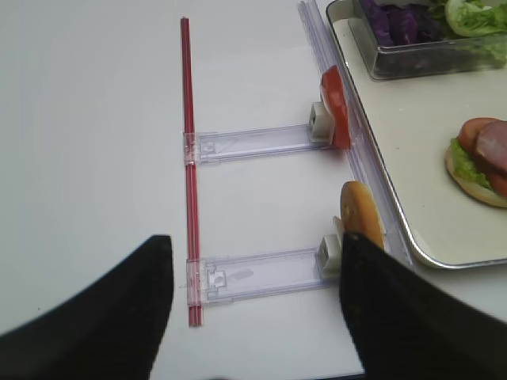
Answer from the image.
The left-right offset of the pink meat round at (492, 140) with respect to the end effector is 21.8 cm right.
Along the gripper's pointing direction, the pink meat round at (492, 140) lies ahead of the fingertips by 23.8 cm.
